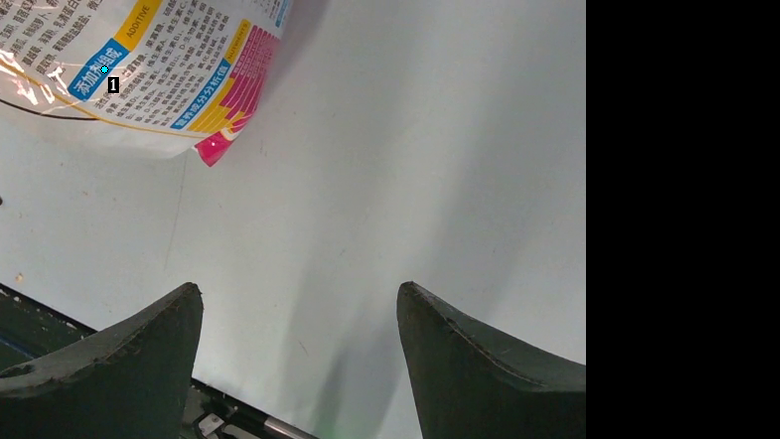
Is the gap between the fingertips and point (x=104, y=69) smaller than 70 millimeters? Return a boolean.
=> False
